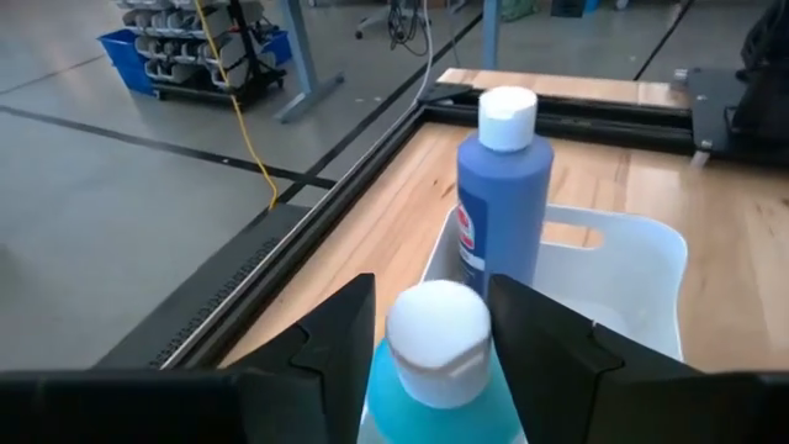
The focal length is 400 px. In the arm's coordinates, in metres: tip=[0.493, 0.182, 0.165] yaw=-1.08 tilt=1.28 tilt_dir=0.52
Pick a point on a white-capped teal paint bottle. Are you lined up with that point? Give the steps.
White-capped teal paint bottle: at (434, 369)
Going straight down, the gripper lands at: (434, 295)
Gap right in the picture ≈ -0.002 m
Gap up in the picture ≈ -0.024 m
Picture right, in the arm's axes = (cos(yaw), sin(yaw)) = (cos(-1.08), sin(-1.08)) = (0.471, -0.882)
Picture up, in the arm's axes = (-sin(yaw), cos(yaw)) = (0.882, 0.471)
Move = gap right × picture right + gap up × picture up = -0.002 × (0.471, -0.882) + (-0.024) × (0.882, 0.471) = (-0.022, -0.010) m
Goal = tip + move = (0.493, 0.182) + (-0.022, -0.010) = (0.471, 0.172) m
Length of the move = √((-0.022)² + (-0.010)²) = 0.024 m
Lined up (within 0.02 m)? 0.024 ≥ 0.02, so no
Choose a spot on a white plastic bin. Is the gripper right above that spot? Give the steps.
White plastic bin: at (617, 267)
Going straight down, the gripper lands at: (434, 295)
Gap right in the picture ≈ 0.123 m
Gap up in the picture ≈ 0.116 m
Picture right, in the arm's axes = (cos(yaw), sin(yaw)) = (cos(-1.08), sin(-1.08)) = (0.471, -0.882)
Picture up, in the arm's axes = (-sin(yaw), cos(yaw)) = (0.882, 0.471)
Move = gap right × picture right + gap up × picture up = 0.123 × (0.471, -0.882) + 0.116 × (0.882, 0.471) = (0.160, -0.054) m
Goal = tip + move = (0.493, 0.182) + (0.160, -0.054) = (0.653, 0.128) m
Length of the move = √(0.160² + (-0.054)²) = 0.169 m
Lined up (within 0.02 m)? 0.169 ≥ 0.02, so no
